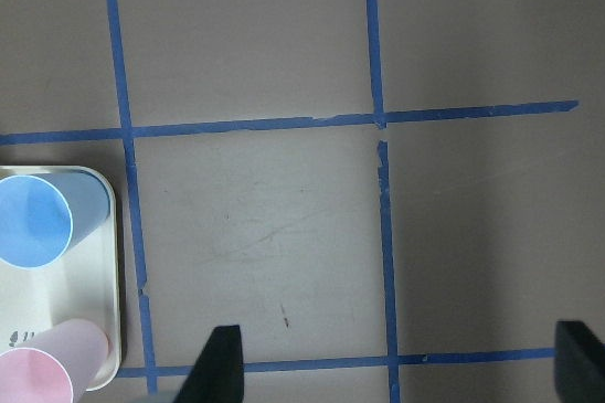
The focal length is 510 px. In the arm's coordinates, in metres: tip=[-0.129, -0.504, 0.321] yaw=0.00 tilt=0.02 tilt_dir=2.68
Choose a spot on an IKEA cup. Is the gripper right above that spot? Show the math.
IKEA cup: pixel (50, 211)
Spot straight below the gripper: (375, 176)
Error right in the image ≈ -0.304 m
Error up in the image ≈ -0.029 m
Image right, in the arm's axes = (cos(yaw), sin(yaw)) = (cos(0.00), sin(0.00)) = (1.000, 0.000)
Image up, in the arm's axes = (-sin(yaw), cos(yaw)) = (0.000, 1.000)
Move = error right × image right + error up × image up = -0.304 × (1.000, 0.000) + (-0.029) × (0.000, 1.000) = (-0.304, -0.029) m
Goal = tip + move = (-0.129, -0.504) + (-0.304, -0.029) = (-0.433, -0.533) m
Distance to move = √((-0.304)² + (-0.029)²) = 0.305 m
Lined up (within 0.02 m)? 0.305 ≥ 0.02, so no
